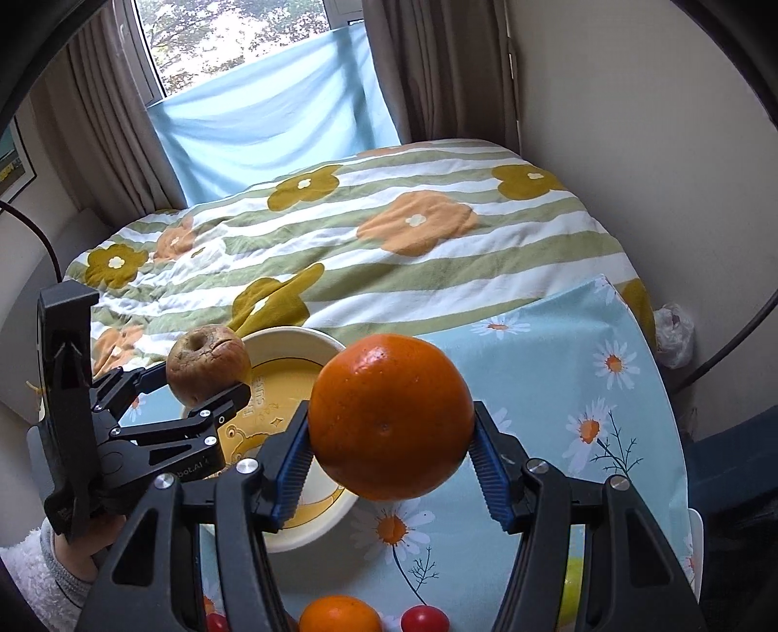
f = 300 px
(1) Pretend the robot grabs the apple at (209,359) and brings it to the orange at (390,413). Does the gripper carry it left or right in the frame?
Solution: Right
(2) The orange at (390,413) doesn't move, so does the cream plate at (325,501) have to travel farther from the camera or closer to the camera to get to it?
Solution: Closer
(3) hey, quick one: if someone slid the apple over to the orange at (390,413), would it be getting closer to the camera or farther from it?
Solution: Closer
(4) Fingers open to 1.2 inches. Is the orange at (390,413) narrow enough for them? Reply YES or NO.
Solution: NO
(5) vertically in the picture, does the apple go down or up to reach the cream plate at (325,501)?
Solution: Down
